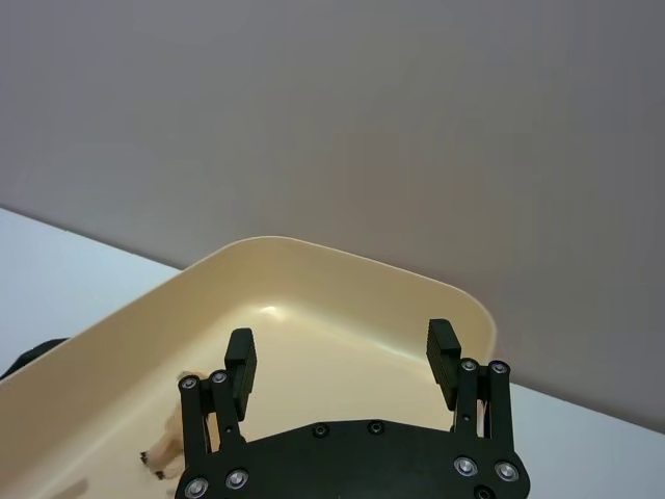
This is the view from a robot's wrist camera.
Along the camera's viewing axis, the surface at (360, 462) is 105 millimetres out.
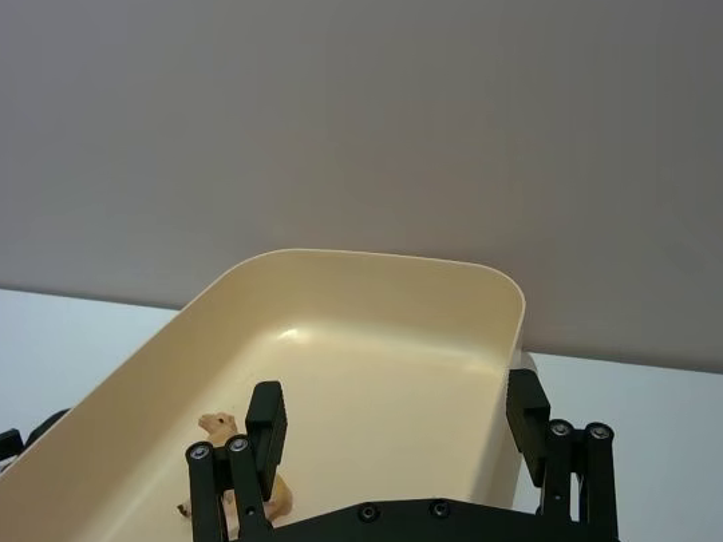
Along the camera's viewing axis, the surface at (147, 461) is 373 millimetres out.
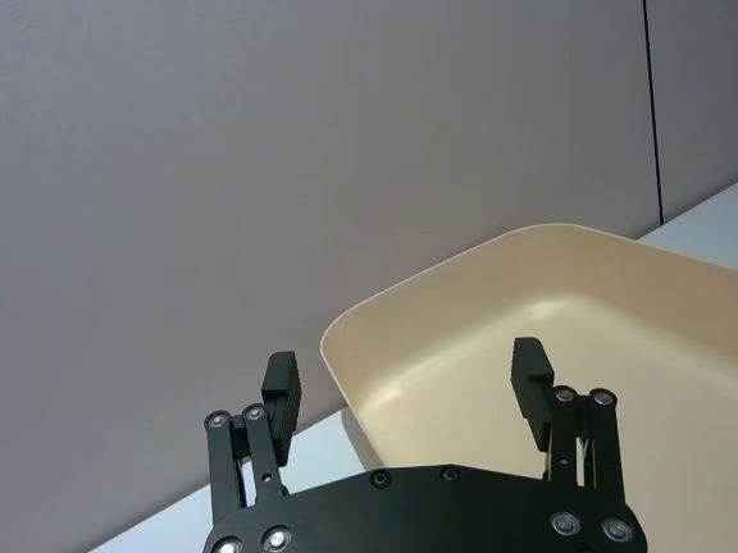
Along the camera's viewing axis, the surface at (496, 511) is 116 millimetres out.
